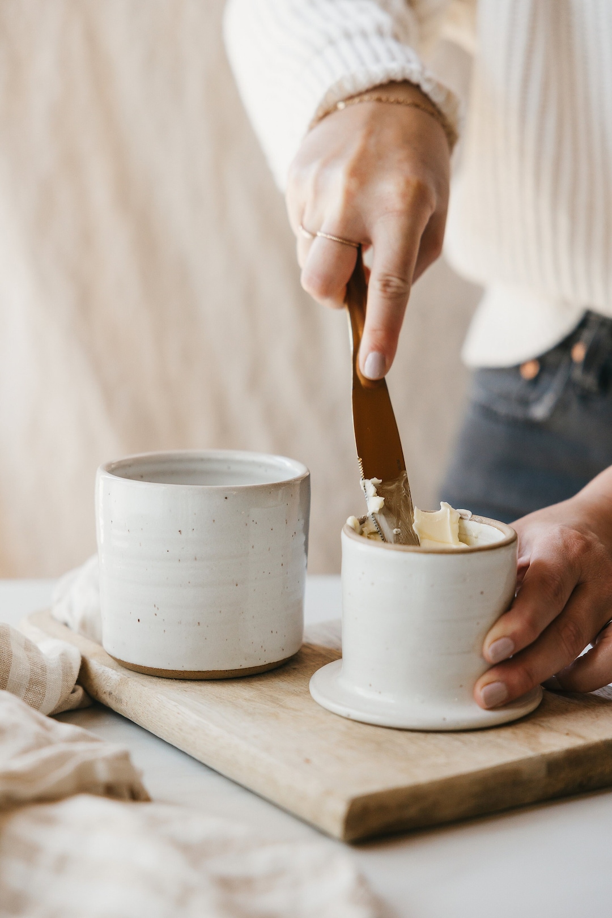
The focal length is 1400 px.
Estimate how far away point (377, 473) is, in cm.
62.3
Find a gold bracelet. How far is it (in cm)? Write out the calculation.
Position in the image: (407, 105)
Edges: (336, 103), (455, 130)
Apparent size = √((455 - 336)² + (130 - 103)²) = 122 px
True size ≈ 6.4 cm
Depth = focal length · true size / apparent size = 1400 · 6.4 / 122 = 73.4 cm
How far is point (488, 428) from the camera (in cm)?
96.1
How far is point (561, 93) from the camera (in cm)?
88.0
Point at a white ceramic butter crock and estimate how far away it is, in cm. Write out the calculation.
Position in the image: (420, 630)
Edges: (369, 722), (483, 519)
Apparent size = √((483 - 369)² + (722 - 519)²) = 233 px
True size ≈ 9.7 cm
Depth = focal length · true size / apparent size = 1400 · 9.7 / 233 = 58.3 cm
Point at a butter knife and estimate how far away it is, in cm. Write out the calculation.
Position in the image: (378, 430)
Edges: (358, 251), (403, 543)
Apparent size = √((403 - 358)² + (543 - 251)²) = 295 px
True size ≈ 13.2 cm
Depth = focal length · true size / apparent size = 1400 · 13.2 / 295 = 62.6 cm
